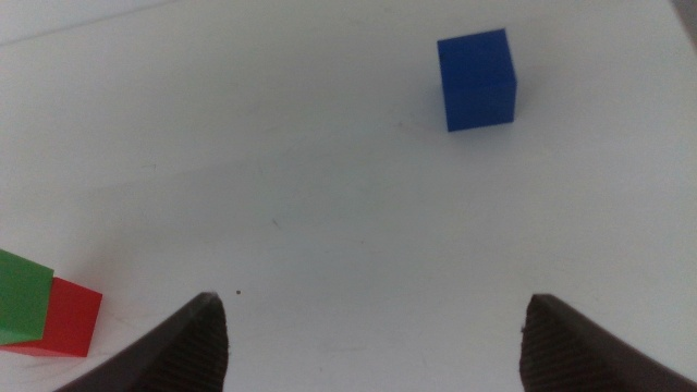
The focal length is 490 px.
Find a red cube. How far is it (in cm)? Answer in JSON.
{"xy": [73, 299], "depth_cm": 37.7}
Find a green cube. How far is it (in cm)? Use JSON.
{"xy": [25, 276], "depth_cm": 33.3}
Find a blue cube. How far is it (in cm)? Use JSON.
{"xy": [477, 74], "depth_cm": 36.1}
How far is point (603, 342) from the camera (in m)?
0.091
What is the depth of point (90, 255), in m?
0.437
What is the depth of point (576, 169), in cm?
36.3
